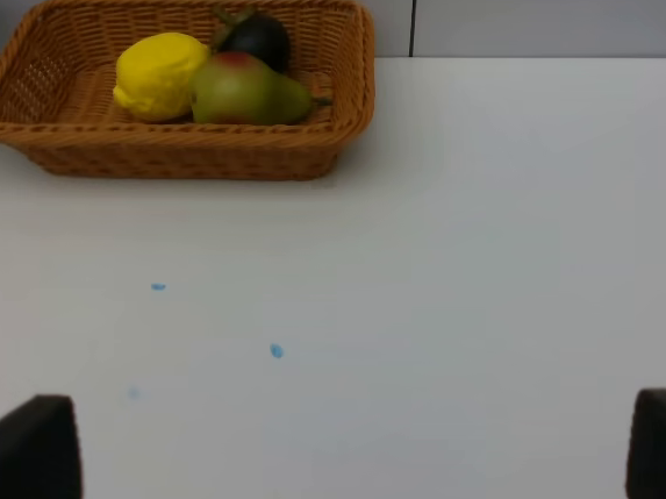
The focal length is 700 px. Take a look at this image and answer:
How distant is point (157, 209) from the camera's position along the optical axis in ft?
1.75

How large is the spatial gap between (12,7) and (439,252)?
457 mm

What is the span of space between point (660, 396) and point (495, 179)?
1.475 feet

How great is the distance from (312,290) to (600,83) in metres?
0.35

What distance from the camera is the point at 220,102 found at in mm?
510

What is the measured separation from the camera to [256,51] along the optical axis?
1.838 ft

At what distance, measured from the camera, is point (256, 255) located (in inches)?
19.65

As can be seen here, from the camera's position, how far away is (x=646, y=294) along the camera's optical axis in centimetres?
46.4

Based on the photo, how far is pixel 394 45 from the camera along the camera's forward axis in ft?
2.19

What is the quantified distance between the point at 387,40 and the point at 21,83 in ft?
1.05

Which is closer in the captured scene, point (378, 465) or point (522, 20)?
point (378, 465)

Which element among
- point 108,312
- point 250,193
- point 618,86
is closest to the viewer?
point 108,312

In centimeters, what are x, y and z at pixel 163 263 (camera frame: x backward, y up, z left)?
(-49.6, -1.0, 12.0)

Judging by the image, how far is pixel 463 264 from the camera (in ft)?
1.60

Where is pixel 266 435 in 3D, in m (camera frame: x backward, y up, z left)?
(-0.401, -0.106, 0.038)

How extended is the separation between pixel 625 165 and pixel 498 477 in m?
0.29

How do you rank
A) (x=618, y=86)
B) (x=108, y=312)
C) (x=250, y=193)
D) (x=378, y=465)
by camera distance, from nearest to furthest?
(x=378, y=465) → (x=108, y=312) → (x=250, y=193) → (x=618, y=86)

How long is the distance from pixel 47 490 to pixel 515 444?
33.1 cm

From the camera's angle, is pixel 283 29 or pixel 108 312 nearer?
pixel 108 312

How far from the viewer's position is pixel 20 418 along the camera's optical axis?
0.10 metres

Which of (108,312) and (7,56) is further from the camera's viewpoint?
(7,56)

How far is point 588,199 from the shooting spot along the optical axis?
0.53 m

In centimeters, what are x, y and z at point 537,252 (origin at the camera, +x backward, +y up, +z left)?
(-49.3, -0.2, -14.4)
